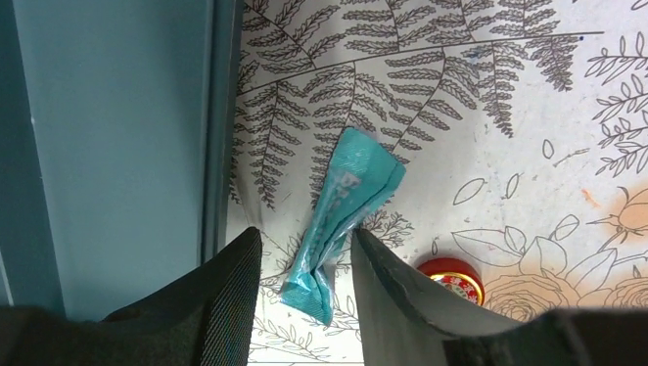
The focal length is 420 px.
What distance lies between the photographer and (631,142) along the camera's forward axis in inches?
4.96

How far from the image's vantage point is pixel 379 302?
9.2 centimetres

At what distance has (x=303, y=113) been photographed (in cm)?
13.3

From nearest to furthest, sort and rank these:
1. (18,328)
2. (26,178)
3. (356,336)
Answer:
1. (18,328)
2. (26,178)
3. (356,336)

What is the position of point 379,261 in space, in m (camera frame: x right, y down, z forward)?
(0.014, 0.020, 0.107)

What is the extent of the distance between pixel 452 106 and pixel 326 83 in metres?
0.038

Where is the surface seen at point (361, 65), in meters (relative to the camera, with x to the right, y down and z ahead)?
(0.011, -0.035, 0.125)

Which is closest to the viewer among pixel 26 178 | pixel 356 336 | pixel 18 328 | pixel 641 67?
pixel 18 328

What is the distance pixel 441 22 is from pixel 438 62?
0.011 meters

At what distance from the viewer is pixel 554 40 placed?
11.6cm

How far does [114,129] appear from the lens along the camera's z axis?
14.3cm

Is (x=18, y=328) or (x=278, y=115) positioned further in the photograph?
(x=278, y=115)

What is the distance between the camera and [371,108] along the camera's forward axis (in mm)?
130

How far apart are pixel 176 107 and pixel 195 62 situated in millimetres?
17

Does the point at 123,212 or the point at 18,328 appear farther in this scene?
the point at 123,212

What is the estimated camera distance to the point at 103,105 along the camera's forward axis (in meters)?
0.139

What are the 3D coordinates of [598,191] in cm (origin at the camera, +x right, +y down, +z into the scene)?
(8.5, 0.3, 13.4)

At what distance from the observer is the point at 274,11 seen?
4.74 inches

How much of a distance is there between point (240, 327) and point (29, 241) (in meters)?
0.108

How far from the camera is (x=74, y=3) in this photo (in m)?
0.125

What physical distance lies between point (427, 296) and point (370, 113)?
64 mm

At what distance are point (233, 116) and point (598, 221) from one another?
0.122 m

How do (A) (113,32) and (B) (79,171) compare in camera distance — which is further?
(B) (79,171)
